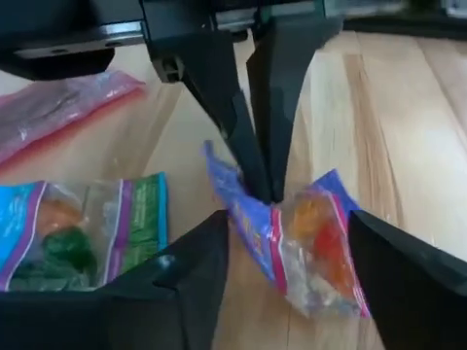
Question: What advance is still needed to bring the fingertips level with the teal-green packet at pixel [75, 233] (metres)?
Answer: 0.013m

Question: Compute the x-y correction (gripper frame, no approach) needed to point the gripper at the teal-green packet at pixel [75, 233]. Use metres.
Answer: 0.087m to the left, then 0.011m down

